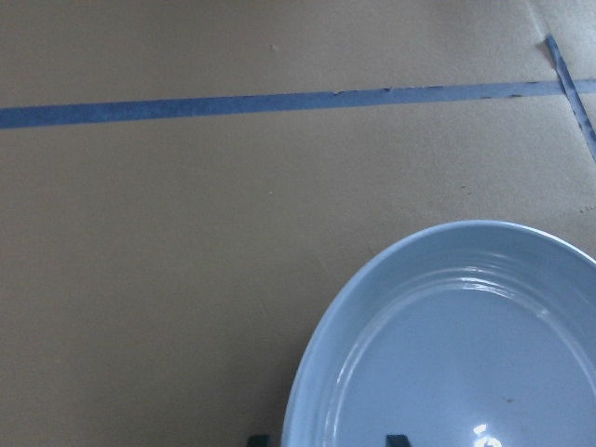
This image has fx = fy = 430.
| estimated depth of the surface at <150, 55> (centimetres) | 21 |
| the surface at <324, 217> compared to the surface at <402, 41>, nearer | surface at <324, 217> |
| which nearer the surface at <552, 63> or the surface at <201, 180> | surface at <201, 180> |
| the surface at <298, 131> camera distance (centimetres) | 22 |
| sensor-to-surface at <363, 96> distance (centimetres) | 23 |
